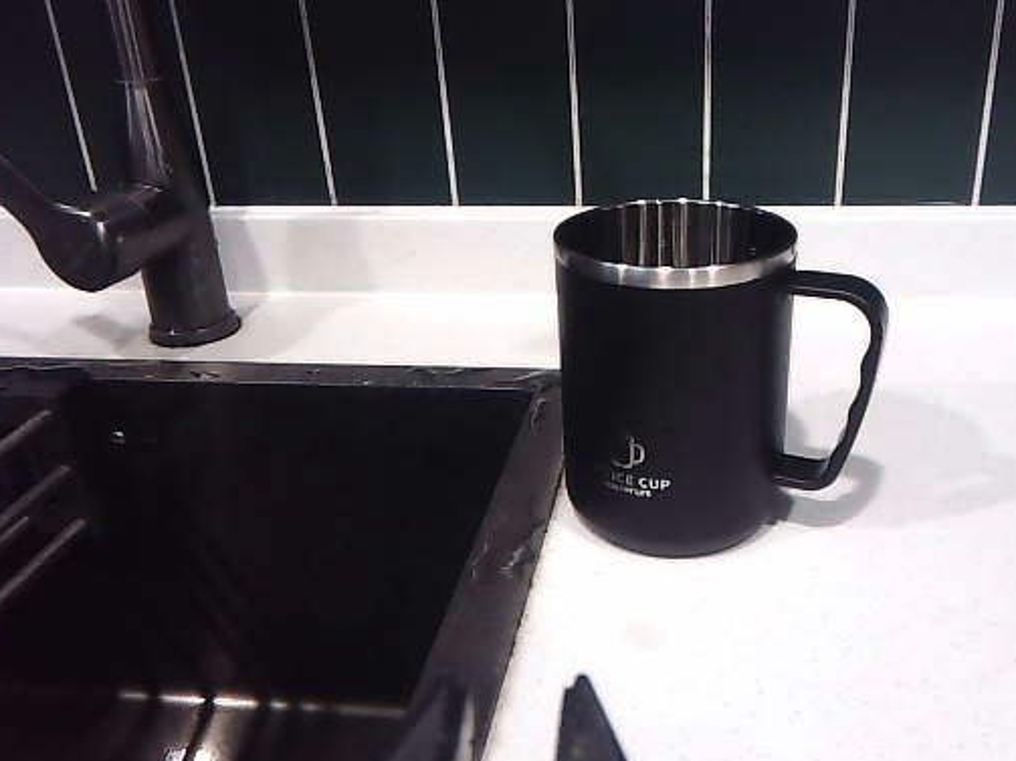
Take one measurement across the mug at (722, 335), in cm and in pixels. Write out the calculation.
True size ≈ 12.6 cm
Endpoints: (716, 203), (733, 544)
Size in the image = √((733 - 716)² + (544 - 203)²) = 341 px
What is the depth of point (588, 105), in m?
0.535
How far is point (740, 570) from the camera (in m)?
0.322
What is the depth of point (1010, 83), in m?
0.505
